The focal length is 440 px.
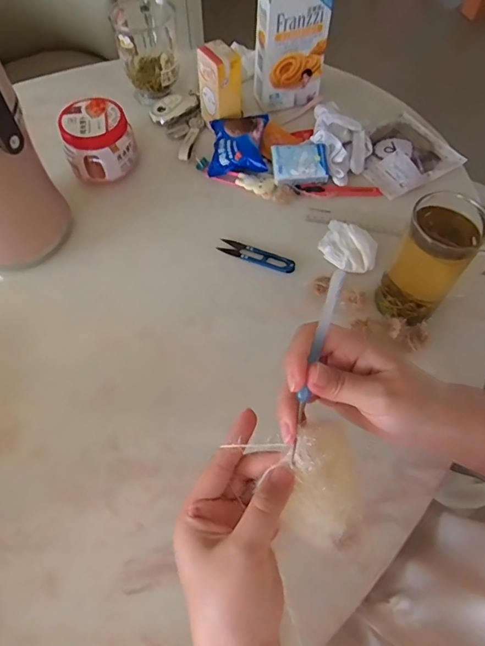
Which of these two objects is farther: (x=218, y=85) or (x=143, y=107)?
(x=143, y=107)

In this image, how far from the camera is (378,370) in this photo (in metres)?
0.289

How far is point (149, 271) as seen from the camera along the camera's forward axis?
53.4 centimetres

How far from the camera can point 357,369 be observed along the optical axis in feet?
0.959

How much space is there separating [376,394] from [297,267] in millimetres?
280

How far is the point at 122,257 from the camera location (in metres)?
0.545

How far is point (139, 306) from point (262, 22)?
42.2 centimetres

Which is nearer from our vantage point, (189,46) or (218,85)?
(218,85)

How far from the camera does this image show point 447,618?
1.055 feet

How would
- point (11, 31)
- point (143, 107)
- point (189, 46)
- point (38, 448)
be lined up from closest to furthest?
point (38, 448) → point (143, 107) → point (11, 31) → point (189, 46)

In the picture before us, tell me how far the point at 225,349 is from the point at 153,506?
0.566 feet

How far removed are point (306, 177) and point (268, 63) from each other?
0.610ft

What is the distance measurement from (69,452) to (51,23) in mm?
1225

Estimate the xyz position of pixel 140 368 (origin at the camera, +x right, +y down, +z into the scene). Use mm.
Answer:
(-109, 49, 470)

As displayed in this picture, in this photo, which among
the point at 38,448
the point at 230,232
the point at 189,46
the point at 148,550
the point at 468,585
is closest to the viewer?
the point at 468,585

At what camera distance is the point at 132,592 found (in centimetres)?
37.6

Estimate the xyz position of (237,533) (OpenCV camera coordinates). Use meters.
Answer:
(-0.003, 0.120, 0.250)

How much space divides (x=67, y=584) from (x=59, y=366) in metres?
0.212

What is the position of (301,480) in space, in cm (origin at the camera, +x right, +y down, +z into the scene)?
(3.7, 10.0, 27.6)

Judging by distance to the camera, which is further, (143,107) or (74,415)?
(143,107)

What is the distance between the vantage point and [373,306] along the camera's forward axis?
505 millimetres

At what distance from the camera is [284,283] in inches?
20.61

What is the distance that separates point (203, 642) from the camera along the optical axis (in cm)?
24.3
